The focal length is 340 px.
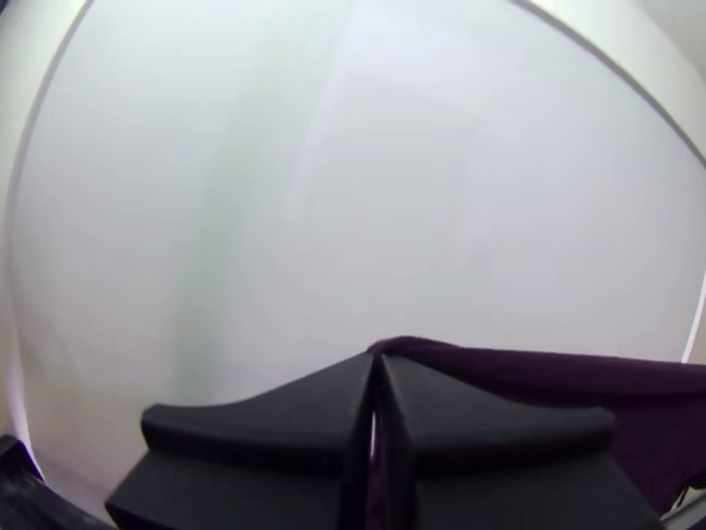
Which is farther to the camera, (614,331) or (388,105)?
(614,331)

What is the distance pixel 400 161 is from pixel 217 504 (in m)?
0.548

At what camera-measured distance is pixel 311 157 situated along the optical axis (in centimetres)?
51.7

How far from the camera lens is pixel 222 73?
0.484 m

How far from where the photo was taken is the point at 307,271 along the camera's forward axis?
0.537 m

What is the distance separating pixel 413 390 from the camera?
0.063m

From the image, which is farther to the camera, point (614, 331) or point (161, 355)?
point (614, 331)

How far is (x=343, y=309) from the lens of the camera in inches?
21.67

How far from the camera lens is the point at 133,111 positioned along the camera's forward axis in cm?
47.1

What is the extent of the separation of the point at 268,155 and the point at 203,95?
0.551 feet

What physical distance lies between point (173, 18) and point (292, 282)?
1.885 feet

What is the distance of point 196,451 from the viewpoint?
0.039m

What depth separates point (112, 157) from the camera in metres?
0.472

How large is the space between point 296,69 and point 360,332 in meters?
0.459

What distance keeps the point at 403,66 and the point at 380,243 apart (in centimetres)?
31.9

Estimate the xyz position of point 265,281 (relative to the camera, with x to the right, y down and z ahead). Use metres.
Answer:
(-0.141, 0.026, 0.532)

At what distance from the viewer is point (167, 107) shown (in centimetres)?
47.9

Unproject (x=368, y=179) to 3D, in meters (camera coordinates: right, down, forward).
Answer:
(0.023, -0.138, 0.531)

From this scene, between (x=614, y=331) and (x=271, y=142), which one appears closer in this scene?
(x=271, y=142)

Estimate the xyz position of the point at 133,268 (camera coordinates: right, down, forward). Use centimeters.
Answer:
(-38.2, 0.4, 50.0)

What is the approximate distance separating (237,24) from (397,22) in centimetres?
29.3
